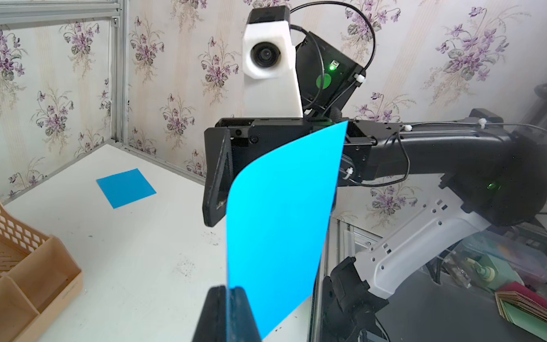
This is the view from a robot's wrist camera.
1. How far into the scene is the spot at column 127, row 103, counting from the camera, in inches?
That's 34 inches.
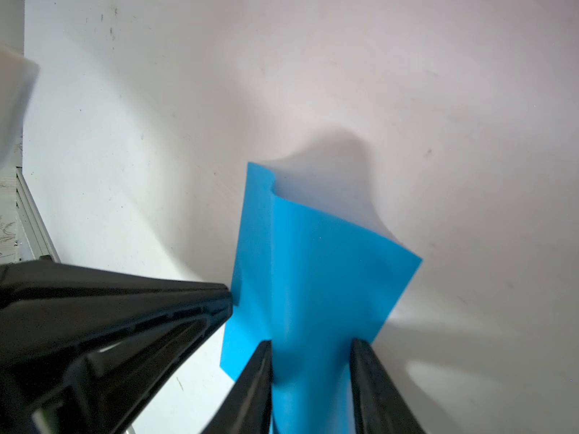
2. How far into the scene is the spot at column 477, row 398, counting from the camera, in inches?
That's 3 inches.
